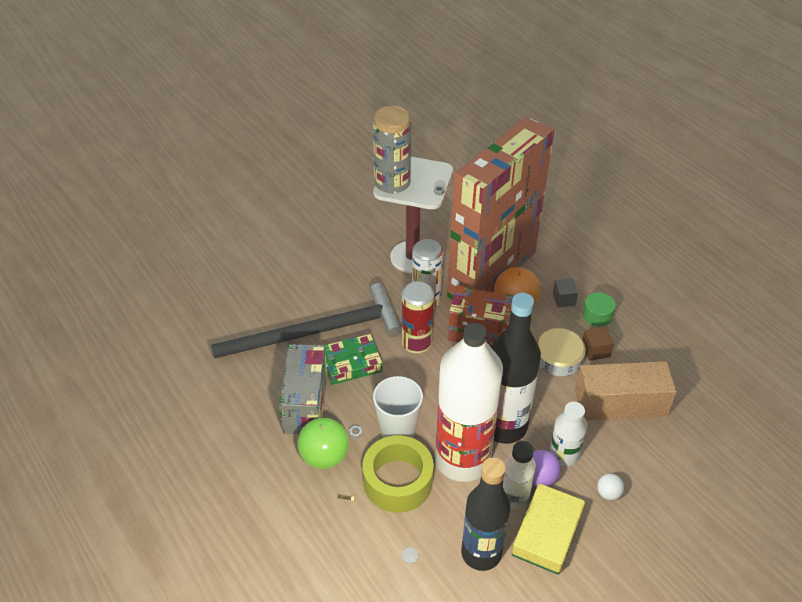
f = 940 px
**Which of the block at (x=597, y=343) and the bottle at (x=516, y=371) is at the greater distance from the camera? Tell me briefly.**
It's the block.

**How far into the scene is the box at (x=302, y=386), counting from the camera? Tell me briefly.**
1.48 m, roughly.

**Of the two, pixel (x=594, y=419) and pixel (x=518, y=67), which one is farther back? Tell me briefly.**
Pixel (x=518, y=67) is the more distant one.

**Can you measure the box at (x=302, y=386) to the bottle at (x=516, y=371)? Tell me briefly.**
Looks like 0.34 m.

**How much distance separates the camera from pixel (x=300, y=393)? Tell me briefly.**
1.48 m, roughly.

